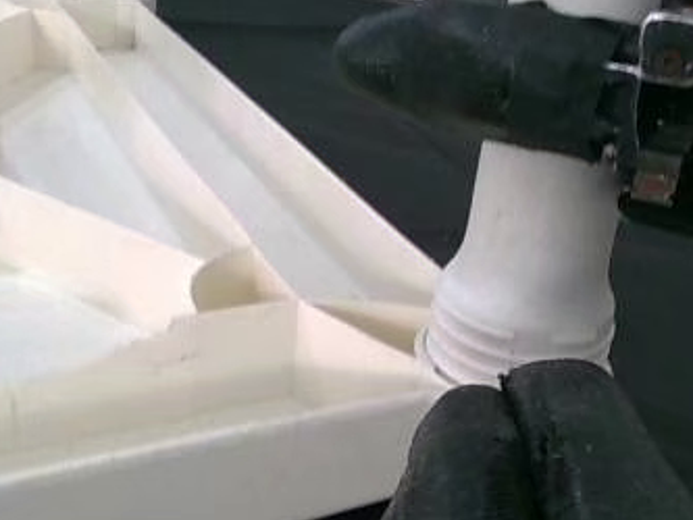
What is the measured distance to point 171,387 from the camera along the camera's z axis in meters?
0.221

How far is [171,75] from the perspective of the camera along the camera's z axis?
524 mm

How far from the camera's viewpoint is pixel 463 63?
0.180 metres

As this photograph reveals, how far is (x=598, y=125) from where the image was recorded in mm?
175

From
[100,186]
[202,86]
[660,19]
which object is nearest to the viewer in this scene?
[660,19]

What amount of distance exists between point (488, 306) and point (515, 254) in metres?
0.016

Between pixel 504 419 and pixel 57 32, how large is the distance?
0.477 m

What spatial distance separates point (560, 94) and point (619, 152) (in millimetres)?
19

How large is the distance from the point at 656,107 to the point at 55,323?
20.0cm

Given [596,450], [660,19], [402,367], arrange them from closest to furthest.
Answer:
[596,450] < [660,19] < [402,367]

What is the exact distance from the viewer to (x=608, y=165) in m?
0.187

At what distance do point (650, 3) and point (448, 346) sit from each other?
98mm

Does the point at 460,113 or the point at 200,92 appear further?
the point at 200,92

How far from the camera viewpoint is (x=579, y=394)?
81 mm

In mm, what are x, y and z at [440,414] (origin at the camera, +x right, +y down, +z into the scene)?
(9, 15, 82)

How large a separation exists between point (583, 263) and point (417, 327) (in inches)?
2.27

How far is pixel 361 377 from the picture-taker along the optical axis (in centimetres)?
23.0

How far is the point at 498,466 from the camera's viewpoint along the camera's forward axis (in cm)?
7.2

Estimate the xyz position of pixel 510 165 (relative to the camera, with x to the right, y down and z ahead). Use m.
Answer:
(0.038, -0.022, 0.196)

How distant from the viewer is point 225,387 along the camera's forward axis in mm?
229

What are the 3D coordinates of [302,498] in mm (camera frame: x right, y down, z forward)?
(-12, 63, 221)

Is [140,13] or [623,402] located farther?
[140,13]

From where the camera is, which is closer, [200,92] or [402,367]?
[402,367]
